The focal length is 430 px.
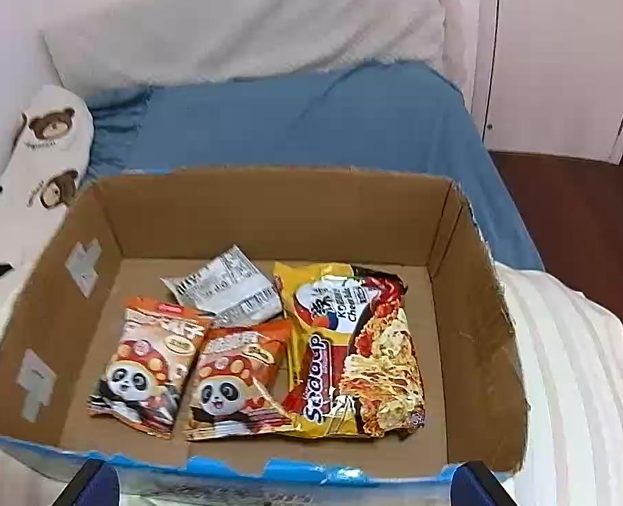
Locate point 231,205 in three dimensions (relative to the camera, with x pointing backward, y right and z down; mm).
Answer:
(-385, -72, -45)

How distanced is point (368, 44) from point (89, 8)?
109.4 centimetres

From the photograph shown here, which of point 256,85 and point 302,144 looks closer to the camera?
point 302,144

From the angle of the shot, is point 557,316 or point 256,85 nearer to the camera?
point 557,316

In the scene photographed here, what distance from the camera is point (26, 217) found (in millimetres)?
1040

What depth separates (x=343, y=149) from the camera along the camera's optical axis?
1142 millimetres

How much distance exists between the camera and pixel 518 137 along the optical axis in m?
1.867

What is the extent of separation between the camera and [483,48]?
1551 mm

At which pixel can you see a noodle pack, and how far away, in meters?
(359,352), 0.310 meters

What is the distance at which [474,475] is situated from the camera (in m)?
0.089

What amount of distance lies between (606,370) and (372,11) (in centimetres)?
147.1

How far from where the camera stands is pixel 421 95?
1315 millimetres

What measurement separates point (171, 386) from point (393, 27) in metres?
1.556

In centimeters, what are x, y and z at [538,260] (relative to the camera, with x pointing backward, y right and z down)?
(-85.5, 50.5, -0.5)

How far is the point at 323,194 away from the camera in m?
0.376

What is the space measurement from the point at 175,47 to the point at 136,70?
0.623ft

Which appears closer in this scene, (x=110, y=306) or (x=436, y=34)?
(x=110, y=306)

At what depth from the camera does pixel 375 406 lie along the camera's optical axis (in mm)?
285
